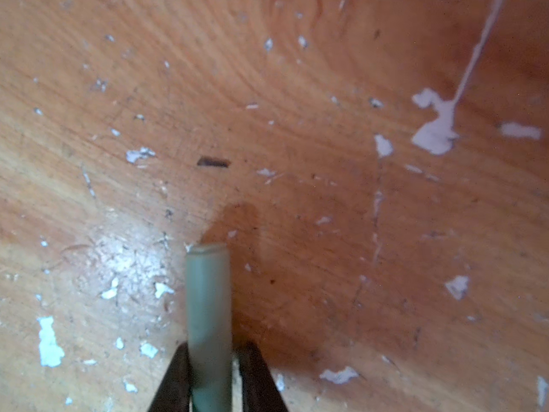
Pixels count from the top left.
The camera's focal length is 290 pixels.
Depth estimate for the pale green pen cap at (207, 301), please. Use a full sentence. The depth of the pale green pen cap at (207, 301) is 8 centimeters.
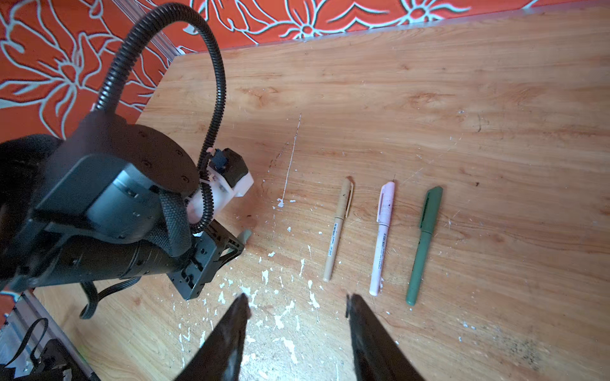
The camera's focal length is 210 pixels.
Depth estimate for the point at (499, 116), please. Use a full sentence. The depth of the point at (499, 116) is 29 centimeters.
